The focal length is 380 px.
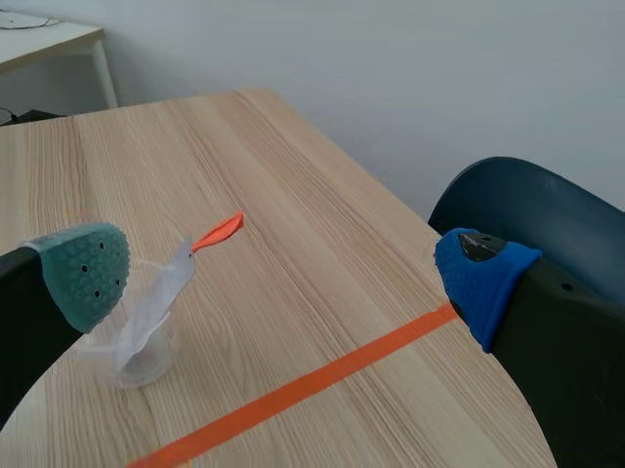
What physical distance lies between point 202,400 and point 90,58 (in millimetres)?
1476

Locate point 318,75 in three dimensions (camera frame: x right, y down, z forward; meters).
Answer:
(0.000, -0.423, 1.029)

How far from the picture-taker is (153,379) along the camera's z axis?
13.52 inches

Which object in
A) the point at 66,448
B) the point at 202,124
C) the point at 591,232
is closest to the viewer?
the point at 66,448

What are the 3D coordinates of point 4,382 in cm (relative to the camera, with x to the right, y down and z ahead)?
(-6.4, 3.1, 7.7)

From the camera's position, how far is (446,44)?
819 mm

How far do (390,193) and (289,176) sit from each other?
6.17 inches

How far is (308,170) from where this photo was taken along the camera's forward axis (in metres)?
0.613

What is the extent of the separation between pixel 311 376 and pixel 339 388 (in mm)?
28

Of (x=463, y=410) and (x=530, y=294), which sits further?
(x=463, y=410)

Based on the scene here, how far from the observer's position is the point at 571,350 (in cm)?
7.2

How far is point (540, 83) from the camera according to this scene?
2.498 feet

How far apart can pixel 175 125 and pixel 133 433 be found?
1.809 feet

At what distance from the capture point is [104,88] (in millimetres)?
1394

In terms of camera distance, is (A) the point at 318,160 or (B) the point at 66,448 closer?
(B) the point at 66,448

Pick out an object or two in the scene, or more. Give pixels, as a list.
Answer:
- strip beaker (138, 345)

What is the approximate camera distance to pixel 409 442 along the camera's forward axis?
1.040 feet

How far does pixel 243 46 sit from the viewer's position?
1.086 m
